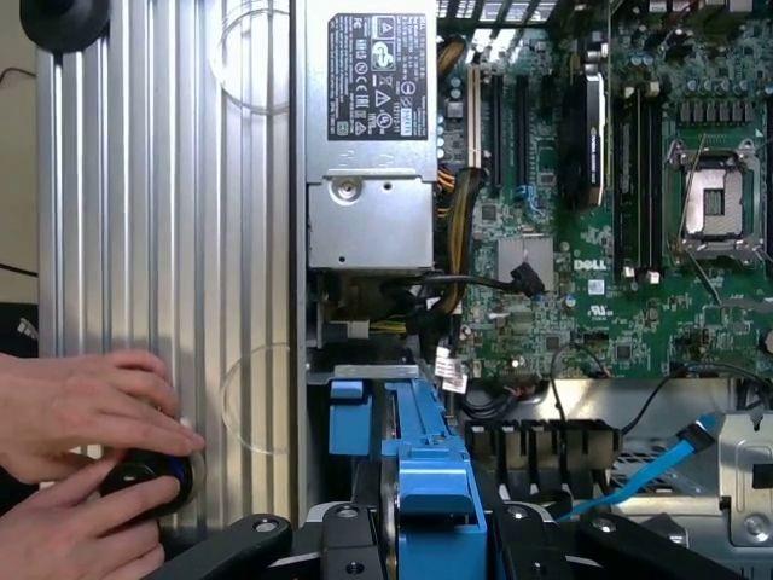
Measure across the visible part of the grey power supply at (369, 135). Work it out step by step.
Physical size ≈ 6.5 cm
Edges: (307, 135), (436, 135)
Size in pixels = 436 − 307 = 129 px
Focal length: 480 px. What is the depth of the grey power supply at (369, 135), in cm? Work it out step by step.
Depth = focal length × physical size ÷ size in pixels = 480 × 6.5 ÷ 129 = 24.2 cm
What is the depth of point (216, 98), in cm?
41.2
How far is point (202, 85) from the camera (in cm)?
41.2
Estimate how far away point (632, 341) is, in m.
0.389
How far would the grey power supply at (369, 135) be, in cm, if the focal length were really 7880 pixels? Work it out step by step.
Depth = focal length × physical size ÷ size in pixels = 7880 × 6.5 ÷ 129 = 397.1 cm
